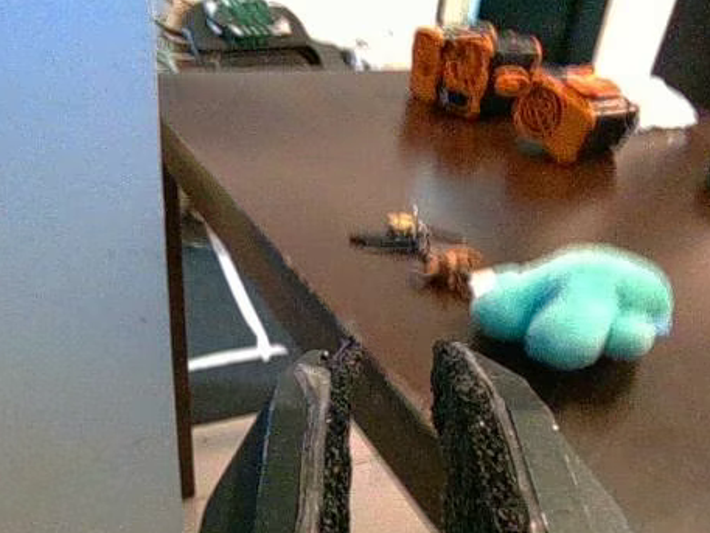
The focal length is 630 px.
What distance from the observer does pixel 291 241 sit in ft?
1.330

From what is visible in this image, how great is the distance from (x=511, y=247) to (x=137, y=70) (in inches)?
11.40

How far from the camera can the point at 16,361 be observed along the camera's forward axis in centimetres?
48.8

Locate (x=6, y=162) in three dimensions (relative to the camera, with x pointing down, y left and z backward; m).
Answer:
(-0.073, 0.243, -0.432)

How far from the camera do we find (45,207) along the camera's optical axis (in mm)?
454

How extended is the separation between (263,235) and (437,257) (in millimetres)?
114

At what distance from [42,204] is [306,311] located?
0.229 meters

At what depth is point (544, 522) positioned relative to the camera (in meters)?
0.070

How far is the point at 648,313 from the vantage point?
0.307m

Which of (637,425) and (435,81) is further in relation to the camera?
(435,81)

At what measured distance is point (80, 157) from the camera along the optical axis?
45.2 cm

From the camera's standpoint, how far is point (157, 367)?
54.1 centimetres

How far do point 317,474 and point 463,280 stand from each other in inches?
11.76

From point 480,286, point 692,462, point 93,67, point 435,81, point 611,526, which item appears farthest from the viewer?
point 435,81

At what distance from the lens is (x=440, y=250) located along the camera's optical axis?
1.258 feet

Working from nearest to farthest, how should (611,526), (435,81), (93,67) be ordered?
(611,526), (93,67), (435,81)

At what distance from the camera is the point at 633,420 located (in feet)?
0.875

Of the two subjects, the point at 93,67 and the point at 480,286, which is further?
the point at 93,67

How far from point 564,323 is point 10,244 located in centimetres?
38.8

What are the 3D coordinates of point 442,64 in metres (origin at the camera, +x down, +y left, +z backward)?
(-0.226, -0.097, -0.718)

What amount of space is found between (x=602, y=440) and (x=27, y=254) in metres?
0.409

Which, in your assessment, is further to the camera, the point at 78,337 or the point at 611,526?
the point at 78,337

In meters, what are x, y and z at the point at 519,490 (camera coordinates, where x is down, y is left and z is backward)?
(0.026, -0.019, -0.074)
